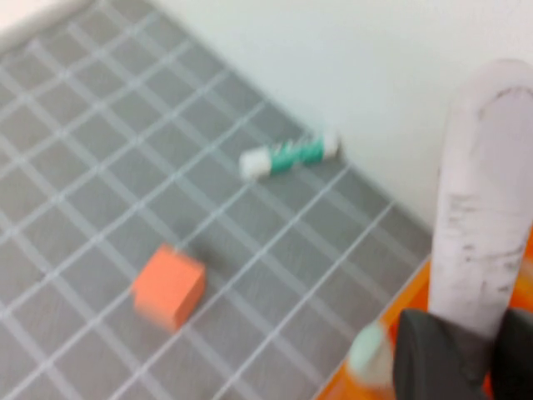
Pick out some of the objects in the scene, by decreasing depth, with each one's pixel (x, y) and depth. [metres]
green and white tube: [256, 163], 0.424 m
orange cube: [171, 283], 0.334 m

